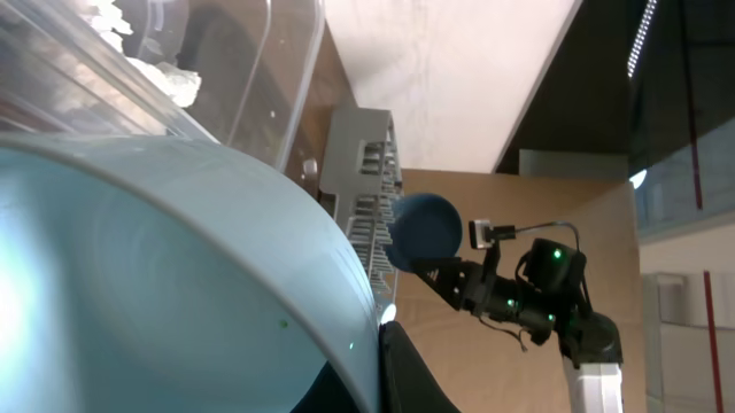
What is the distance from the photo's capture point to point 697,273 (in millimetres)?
2686

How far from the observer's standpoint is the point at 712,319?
2.50 meters

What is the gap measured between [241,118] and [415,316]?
2.880 ft

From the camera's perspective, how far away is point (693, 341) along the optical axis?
2.56 meters

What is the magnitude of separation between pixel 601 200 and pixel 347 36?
2.939 ft

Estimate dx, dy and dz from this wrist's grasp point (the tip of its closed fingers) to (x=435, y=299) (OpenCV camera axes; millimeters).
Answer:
(194, 237, 1001)

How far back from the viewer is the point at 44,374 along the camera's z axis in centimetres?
10.3

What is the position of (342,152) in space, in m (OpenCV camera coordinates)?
(-0.046, -0.094, 0.627)

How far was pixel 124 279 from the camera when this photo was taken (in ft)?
0.38

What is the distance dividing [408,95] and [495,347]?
733 mm

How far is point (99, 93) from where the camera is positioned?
0.17m

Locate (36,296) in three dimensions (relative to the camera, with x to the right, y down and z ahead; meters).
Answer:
(-0.092, 0.024, 0.102)

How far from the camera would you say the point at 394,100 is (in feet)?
2.62

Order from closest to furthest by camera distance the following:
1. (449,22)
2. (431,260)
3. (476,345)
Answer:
(431,260) < (449,22) < (476,345)

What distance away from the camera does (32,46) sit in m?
0.14

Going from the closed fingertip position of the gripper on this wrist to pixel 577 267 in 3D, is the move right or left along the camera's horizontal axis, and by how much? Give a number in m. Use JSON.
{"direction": "right", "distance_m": 0.280}

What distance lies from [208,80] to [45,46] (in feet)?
0.51

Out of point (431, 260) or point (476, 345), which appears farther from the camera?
point (476, 345)

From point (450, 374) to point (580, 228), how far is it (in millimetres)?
559

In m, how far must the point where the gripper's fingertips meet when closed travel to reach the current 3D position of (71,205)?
0.09

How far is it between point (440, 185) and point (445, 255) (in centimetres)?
33.2

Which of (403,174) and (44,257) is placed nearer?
(44,257)

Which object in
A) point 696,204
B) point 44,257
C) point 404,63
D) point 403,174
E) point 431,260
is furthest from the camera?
point 696,204

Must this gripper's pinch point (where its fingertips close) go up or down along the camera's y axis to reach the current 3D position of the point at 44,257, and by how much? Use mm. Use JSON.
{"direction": "up", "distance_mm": 20}

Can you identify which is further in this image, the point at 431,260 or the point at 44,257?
the point at 431,260

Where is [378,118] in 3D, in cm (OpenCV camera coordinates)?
(1.4, -15.4, 64.4)

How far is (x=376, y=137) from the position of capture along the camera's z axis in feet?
2.08
